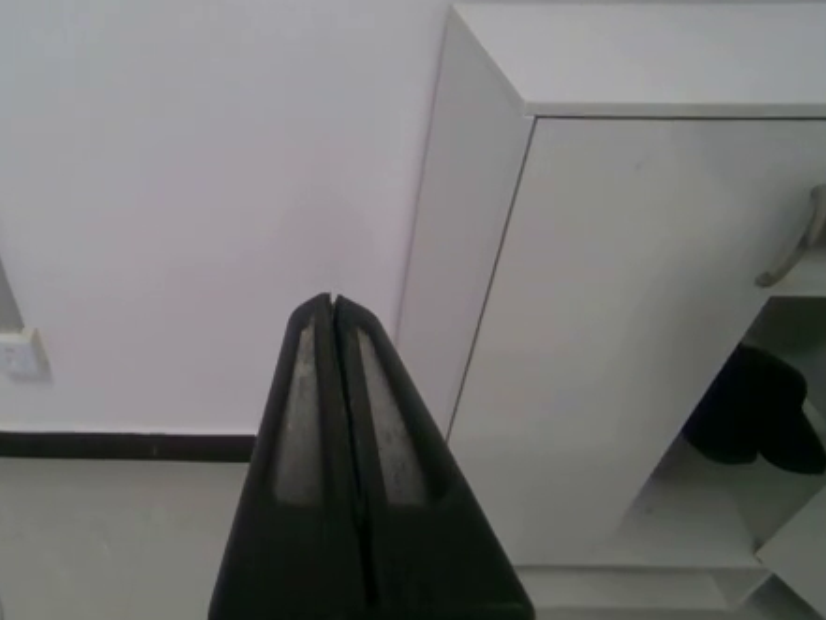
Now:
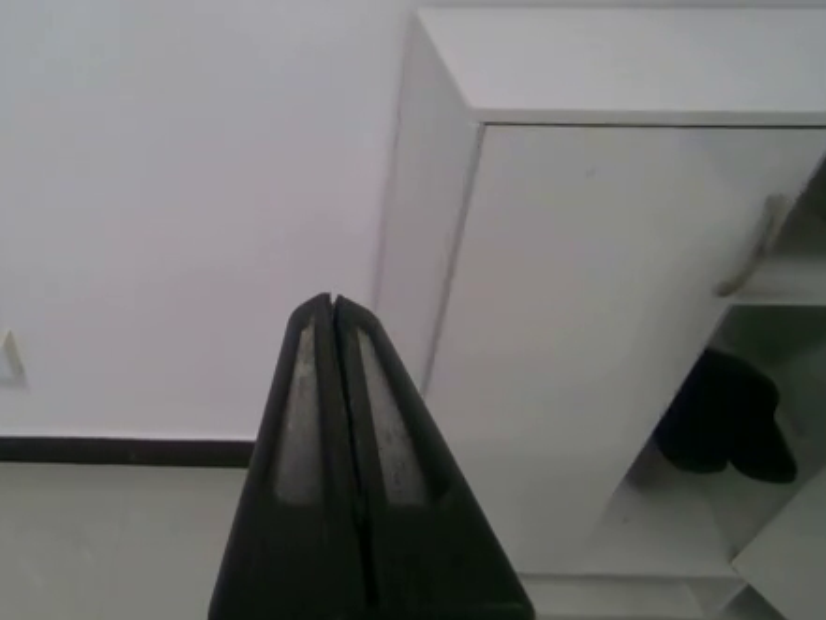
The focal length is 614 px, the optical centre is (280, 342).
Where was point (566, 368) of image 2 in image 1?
[604, 360]
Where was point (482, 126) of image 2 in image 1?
[534, 119]
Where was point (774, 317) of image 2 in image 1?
[801, 310]
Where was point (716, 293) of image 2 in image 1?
[758, 284]
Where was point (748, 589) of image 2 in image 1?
[773, 579]
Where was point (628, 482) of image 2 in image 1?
[656, 475]
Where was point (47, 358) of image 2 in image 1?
[73, 354]
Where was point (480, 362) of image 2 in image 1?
[519, 354]
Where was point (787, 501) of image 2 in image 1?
[815, 492]
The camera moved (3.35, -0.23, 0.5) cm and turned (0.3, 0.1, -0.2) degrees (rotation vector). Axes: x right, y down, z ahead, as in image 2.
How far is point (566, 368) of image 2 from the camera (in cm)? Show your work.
In image 1: (604, 360)
Lens distortion: small
With the camera's turn undone = (604, 360) rotated by (-0.3, -0.1, 0.2) degrees = (603, 364)
Parallax in x = 603 − 566 = 37 px
Pixels from centre = 603 − 280 = 323 px
Depth = (focal length × move right − pixels from centre × move ahead) ÷ parallax = (614 × 3.35 − 323 × 0.5) ÷ 37 = (2056.9 − 161.5) ÷ 37 = 1895.4 ÷ 37 = 51.2 cm
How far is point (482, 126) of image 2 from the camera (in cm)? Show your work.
In image 1: (534, 119)
Lens distortion: small
With the camera's turn undone = (534, 119) rotated by (-0.3, -0.1, 0.2) degrees = (533, 124)
Parallax in x = 533 − 482 = 51 px
Pixels from centre = 533 − 280 = 253 px
Depth = (focal length × move right − pixels from centre × move ahead) ÷ parallax = (614 × 3.35 − 253 × 0.5) ÷ 51 = (2056.9 − 126.5) ÷ 51 = 1930.4 ÷ 51 = 37.9 cm
